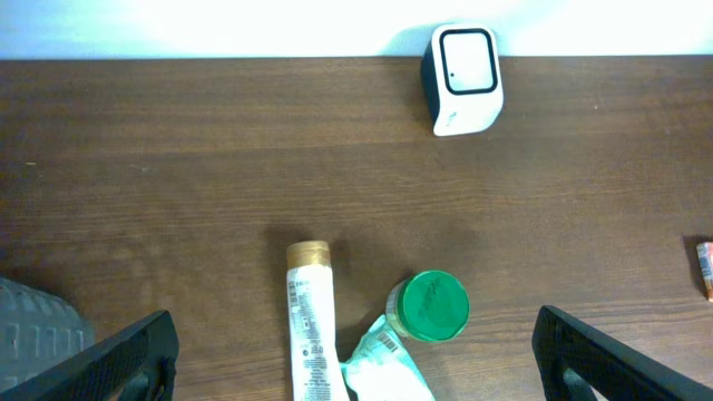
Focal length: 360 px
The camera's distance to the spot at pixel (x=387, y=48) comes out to 21.0 in.
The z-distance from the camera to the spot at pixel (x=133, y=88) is 18.6 in.
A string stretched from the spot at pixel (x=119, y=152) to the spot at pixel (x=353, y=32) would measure 13.4 in.
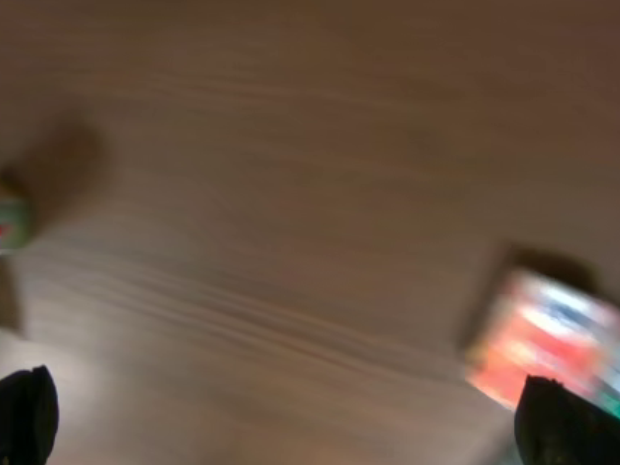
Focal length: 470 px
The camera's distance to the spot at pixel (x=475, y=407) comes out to 12.0 in.
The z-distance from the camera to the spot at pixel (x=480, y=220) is 11.6 in.
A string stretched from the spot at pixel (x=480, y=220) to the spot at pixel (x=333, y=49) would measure 5.6 in.
